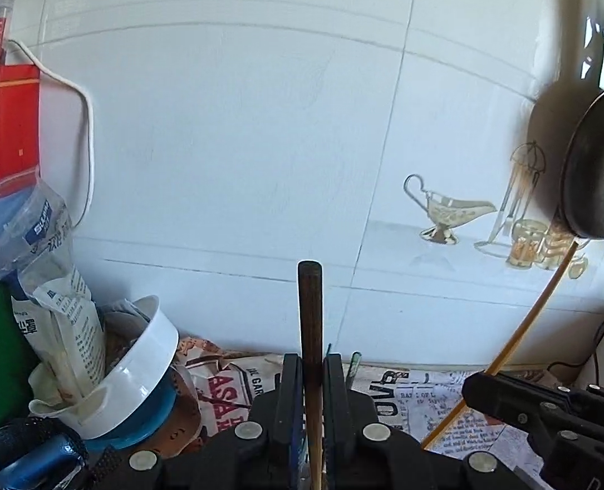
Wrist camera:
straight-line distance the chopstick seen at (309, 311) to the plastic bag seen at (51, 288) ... 27.4 cm.
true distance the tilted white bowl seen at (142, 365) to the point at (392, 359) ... 36.4 cm.
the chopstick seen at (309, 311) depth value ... 10.3 cm.
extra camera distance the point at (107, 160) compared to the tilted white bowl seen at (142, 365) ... 6.7 cm.
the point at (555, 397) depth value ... 11.2 cm.
